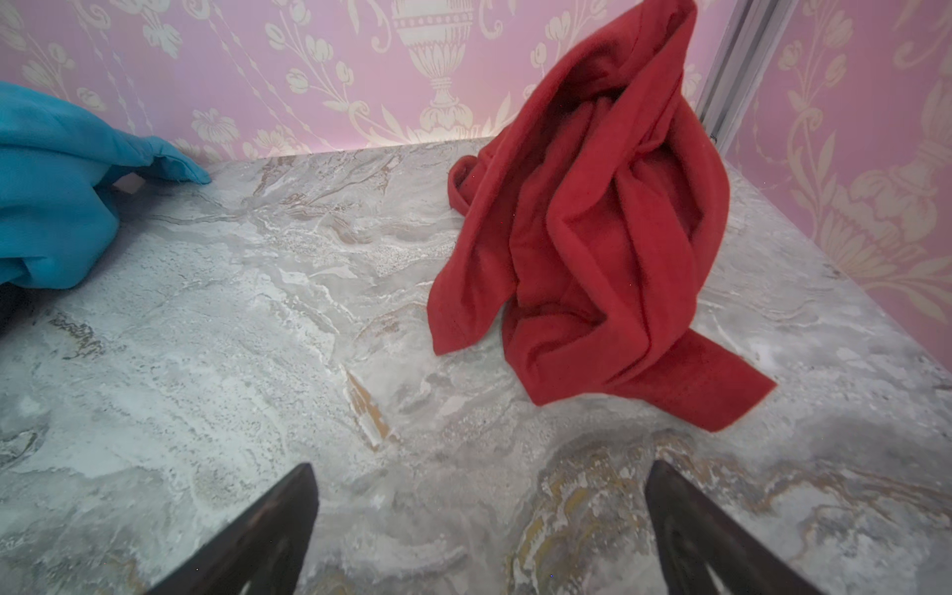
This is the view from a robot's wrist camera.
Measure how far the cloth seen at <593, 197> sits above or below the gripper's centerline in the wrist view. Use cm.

up: 5.2

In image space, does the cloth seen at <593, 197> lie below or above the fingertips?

above

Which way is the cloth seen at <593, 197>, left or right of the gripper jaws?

right

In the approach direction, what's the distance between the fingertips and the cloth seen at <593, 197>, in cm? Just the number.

10.1

